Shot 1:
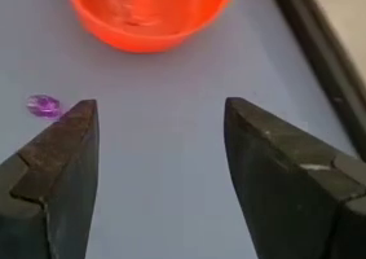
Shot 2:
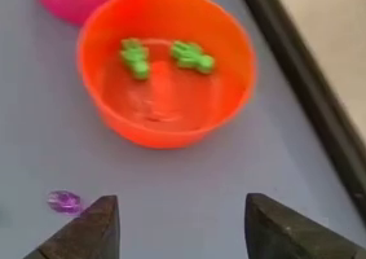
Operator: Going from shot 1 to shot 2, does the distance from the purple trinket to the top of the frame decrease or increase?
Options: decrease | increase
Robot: increase
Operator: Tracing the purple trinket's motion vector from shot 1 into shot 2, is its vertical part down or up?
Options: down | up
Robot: down
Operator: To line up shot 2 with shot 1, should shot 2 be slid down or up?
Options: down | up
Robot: up
